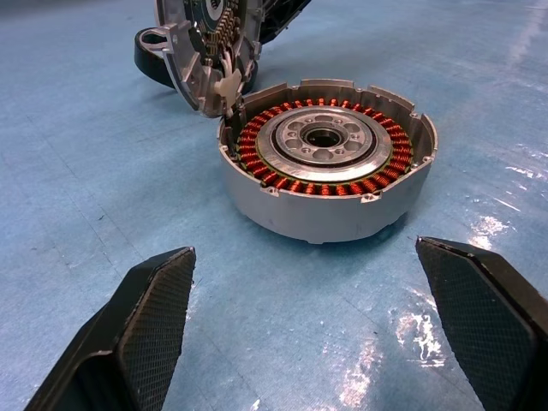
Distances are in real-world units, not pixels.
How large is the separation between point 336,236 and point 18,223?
13.8 cm

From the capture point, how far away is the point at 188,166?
0.577ft

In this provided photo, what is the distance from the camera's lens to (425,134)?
14.4 cm

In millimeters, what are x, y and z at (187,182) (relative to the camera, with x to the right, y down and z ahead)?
(-43, -12, 167)

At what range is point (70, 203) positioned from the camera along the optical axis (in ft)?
0.514

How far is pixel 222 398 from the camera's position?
9.9cm

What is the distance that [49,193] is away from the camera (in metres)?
0.161

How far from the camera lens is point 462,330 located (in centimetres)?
8.0

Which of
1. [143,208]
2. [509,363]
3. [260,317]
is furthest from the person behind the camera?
[143,208]

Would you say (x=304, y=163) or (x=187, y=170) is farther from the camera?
(x=187, y=170)

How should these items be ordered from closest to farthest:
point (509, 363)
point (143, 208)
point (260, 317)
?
1. point (509, 363)
2. point (260, 317)
3. point (143, 208)

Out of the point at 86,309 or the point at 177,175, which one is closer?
the point at 86,309

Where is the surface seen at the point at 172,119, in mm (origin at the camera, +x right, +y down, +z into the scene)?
(-63, -55, 210)

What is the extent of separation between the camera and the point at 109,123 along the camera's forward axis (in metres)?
0.207

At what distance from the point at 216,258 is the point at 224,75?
7.7cm

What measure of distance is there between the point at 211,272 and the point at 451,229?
0.337 ft

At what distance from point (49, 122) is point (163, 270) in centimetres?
18.6

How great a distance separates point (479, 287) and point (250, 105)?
12.7 cm

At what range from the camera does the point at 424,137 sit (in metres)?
0.145

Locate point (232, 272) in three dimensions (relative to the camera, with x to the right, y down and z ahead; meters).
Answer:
(-0.015, 0.025, 0.129)

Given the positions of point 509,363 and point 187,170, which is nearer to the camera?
point 509,363

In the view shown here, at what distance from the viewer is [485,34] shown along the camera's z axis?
1.019ft

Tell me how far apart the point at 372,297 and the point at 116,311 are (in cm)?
8.8
